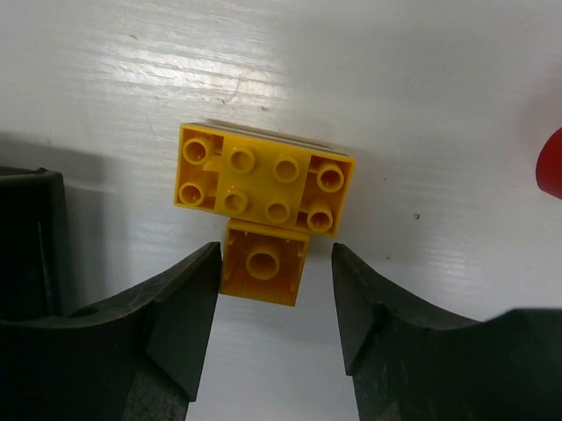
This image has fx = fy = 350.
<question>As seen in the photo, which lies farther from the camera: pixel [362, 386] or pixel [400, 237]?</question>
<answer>pixel [400, 237]</answer>
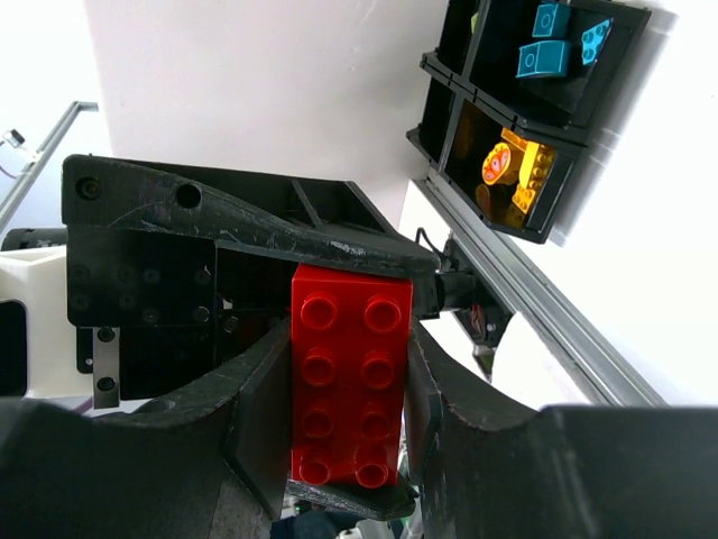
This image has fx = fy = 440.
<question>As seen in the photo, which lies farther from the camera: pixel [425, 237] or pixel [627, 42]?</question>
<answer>pixel [425, 237]</answer>
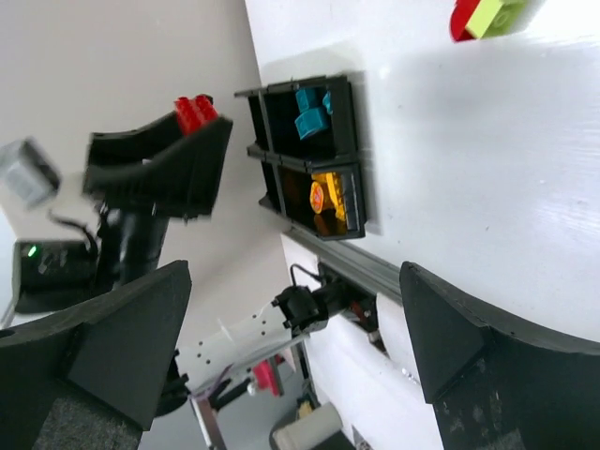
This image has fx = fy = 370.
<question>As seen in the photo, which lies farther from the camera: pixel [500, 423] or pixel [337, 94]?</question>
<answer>pixel [337, 94]</answer>
